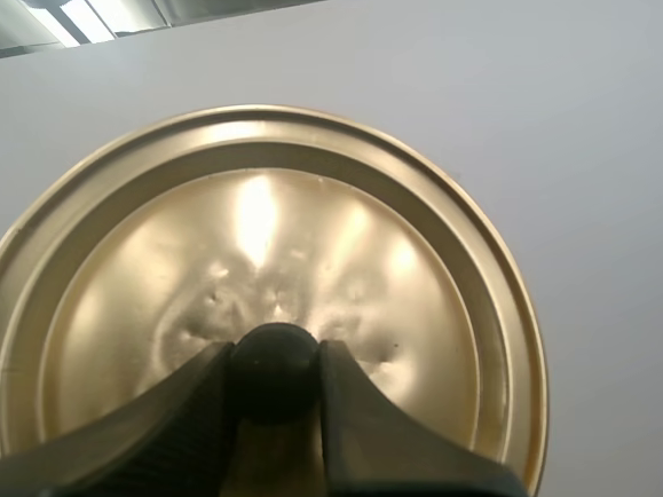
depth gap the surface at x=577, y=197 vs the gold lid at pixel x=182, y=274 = 18.4cm
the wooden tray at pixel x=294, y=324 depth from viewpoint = no wooden tray visible
